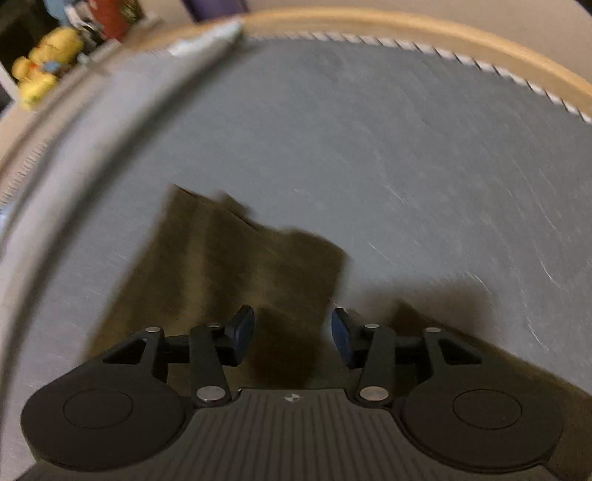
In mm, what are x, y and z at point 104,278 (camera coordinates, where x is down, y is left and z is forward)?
(32, 202, 242)

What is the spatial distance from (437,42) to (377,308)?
1.317 ft

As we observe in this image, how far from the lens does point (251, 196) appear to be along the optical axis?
0.236 m

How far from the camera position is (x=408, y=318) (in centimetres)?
15.9

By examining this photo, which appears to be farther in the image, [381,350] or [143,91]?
[143,91]

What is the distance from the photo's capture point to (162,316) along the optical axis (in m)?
0.199

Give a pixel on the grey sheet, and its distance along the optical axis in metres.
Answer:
(407,155), 0.217 metres

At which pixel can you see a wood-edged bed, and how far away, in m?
(370, 22), 0.326 m

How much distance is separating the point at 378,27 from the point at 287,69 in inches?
6.92

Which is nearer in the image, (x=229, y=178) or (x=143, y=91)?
(x=229, y=178)

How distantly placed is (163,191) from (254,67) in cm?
25.4

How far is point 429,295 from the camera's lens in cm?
16.2

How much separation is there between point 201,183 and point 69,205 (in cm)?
28.6

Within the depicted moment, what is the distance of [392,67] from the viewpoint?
290mm

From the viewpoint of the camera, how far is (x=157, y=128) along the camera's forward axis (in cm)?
35.1

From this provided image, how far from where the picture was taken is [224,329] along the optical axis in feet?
0.318

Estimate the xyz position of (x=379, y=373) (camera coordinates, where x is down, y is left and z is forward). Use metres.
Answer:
(0.033, -0.022, 0.065)

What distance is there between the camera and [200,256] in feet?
0.712

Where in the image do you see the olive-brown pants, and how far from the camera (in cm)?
(236, 266), 20.6 cm

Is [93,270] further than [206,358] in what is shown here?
Yes
